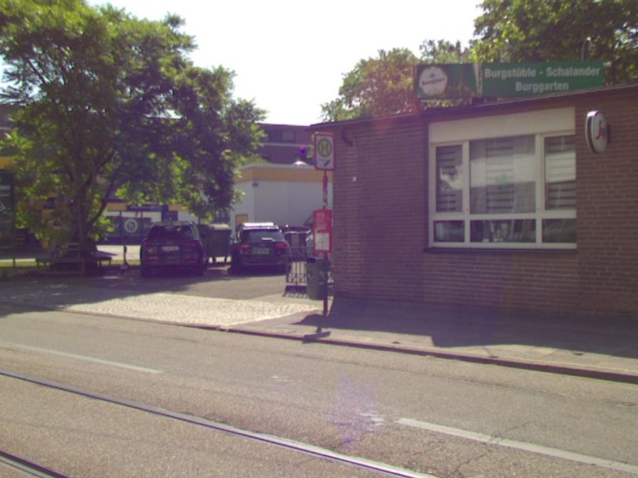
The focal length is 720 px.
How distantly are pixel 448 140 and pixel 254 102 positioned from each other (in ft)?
42.1

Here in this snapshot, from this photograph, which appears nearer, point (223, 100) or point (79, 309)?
point (79, 309)

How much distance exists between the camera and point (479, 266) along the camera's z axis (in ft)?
41.1

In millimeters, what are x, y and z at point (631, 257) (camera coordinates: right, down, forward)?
(4641, 260, 10981)

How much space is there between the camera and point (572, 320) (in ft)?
36.8

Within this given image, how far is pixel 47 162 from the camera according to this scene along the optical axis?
1068 inches

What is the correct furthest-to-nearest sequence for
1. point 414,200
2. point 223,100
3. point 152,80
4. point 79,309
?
point 152,80, point 223,100, point 79,309, point 414,200

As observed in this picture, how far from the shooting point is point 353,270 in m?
14.2

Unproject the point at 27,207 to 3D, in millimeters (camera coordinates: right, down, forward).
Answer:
(-10384, -1072, 25297)

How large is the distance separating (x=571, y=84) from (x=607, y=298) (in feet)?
12.6

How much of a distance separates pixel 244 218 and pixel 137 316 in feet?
80.8

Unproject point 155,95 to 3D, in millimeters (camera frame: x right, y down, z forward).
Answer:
(-5033, -4290, 21933)

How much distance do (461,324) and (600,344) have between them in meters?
2.36

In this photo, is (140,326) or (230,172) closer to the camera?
(140,326)

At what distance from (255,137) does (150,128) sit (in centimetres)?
463

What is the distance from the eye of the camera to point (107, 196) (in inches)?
922

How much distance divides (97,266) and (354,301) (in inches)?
466

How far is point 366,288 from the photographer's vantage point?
14033mm

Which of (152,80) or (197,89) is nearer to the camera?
(197,89)

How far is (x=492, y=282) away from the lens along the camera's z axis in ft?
40.7

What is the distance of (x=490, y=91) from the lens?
12832 mm

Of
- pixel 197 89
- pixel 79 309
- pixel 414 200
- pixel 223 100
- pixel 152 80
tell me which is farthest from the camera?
pixel 152 80

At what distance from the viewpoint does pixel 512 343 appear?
30.8ft
